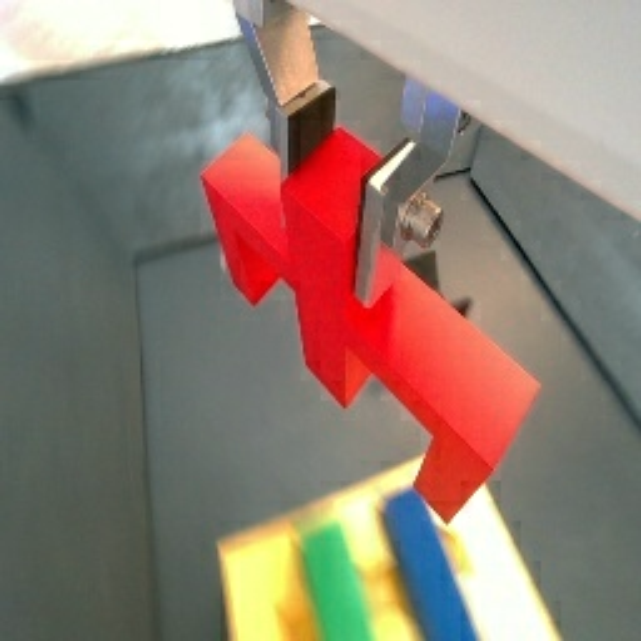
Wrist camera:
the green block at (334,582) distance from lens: 0.291 meters
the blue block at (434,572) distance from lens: 0.295 meters
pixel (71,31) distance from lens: 0.567 meters
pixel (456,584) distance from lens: 0.291 meters
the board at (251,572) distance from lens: 0.317 meters
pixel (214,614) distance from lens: 0.351 meters
